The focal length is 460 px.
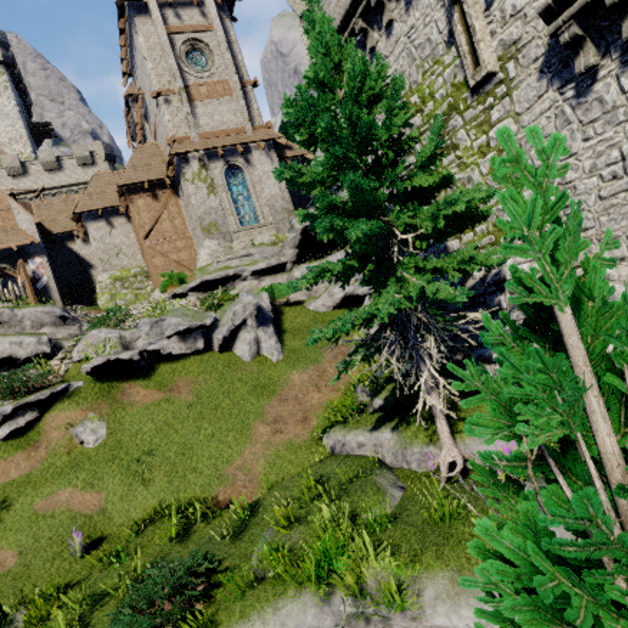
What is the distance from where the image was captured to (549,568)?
1222 millimetres

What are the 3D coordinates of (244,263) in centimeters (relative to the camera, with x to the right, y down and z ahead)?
(-387, -270, 2575)

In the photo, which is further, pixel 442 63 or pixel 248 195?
pixel 248 195

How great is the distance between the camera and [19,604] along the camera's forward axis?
1022cm

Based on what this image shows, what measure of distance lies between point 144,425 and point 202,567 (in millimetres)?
8431

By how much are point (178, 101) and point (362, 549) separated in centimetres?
2786

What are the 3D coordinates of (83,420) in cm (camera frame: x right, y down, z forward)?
(-787, 368, 1524)

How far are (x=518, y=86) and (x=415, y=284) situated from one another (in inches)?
210

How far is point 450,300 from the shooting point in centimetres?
843

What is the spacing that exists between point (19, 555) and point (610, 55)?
17.1 metres

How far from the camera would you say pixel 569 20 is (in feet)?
28.4

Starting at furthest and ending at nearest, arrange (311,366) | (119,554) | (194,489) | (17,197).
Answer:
(17,197) → (311,366) → (194,489) → (119,554)

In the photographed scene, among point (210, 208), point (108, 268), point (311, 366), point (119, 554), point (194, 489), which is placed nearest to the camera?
point (119, 554)

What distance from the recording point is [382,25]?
13786mm

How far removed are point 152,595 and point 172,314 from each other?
40.1 feet

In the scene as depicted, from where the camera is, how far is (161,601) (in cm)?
785

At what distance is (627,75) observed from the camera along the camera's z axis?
841 centimetres

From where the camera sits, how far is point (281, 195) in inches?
1147

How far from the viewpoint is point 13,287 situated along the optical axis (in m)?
24.7

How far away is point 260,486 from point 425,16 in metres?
13.2

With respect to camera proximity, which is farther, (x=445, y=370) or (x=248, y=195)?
(x=248, y=195)

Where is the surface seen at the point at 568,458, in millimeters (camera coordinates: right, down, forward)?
(773, 442, 1370)
